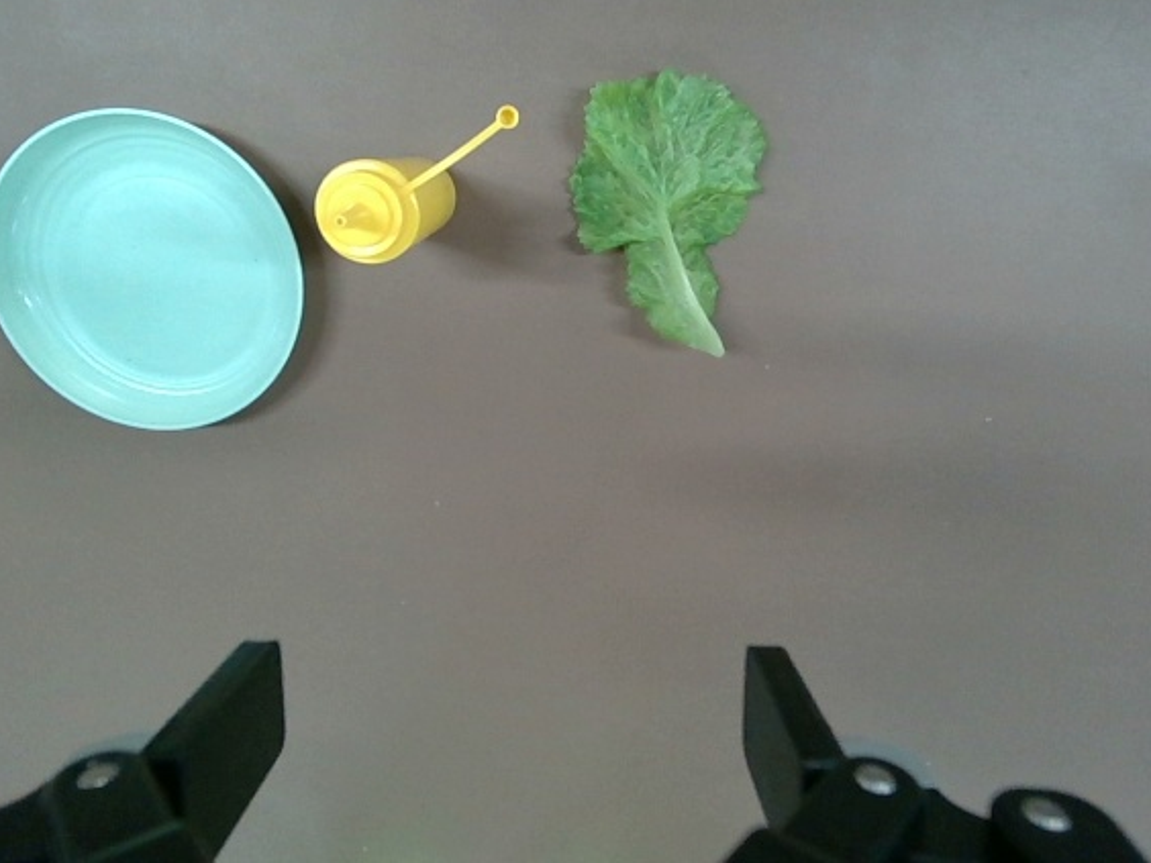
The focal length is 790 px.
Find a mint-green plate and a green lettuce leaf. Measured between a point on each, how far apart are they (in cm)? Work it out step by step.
Mint-green plate: at (143, 276), depth: about 50.0 cm
Green lettuce leaf: at (664, 178), depth: about 46.9 cm
Difference in the image plane: about 33.2 cm
Depth difference = 50.0 - 46.9 = 3.1 cm
Distance = sqrt(difference in the image plane^2 + depth difference^2) = sqrt(33.2^2 + 3.1^2) = 33.3 cm
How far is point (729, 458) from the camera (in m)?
0.532
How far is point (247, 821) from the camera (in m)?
0.620
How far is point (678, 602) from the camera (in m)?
0.561
